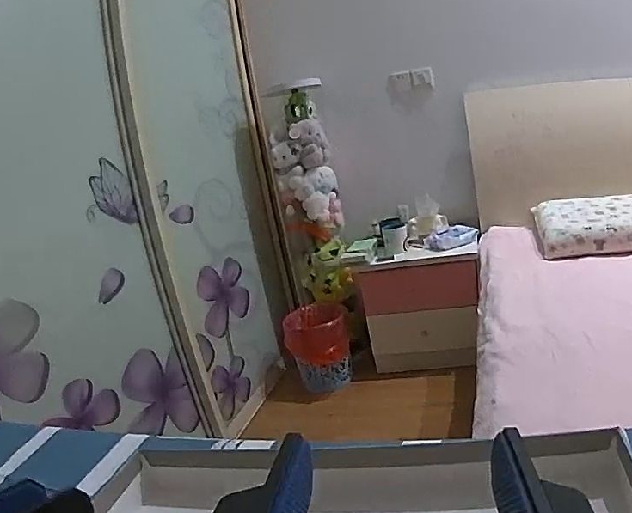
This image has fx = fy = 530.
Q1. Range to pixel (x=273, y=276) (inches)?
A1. about 90.7 in

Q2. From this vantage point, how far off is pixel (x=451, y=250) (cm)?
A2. about 185.9 cm

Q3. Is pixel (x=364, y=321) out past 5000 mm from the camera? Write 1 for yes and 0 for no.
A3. 0

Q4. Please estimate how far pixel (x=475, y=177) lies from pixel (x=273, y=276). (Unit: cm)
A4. about 94.9 cm

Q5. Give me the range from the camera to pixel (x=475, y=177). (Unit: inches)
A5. about 79.1 in

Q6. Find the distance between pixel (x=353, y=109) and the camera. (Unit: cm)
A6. about 216.2 cm

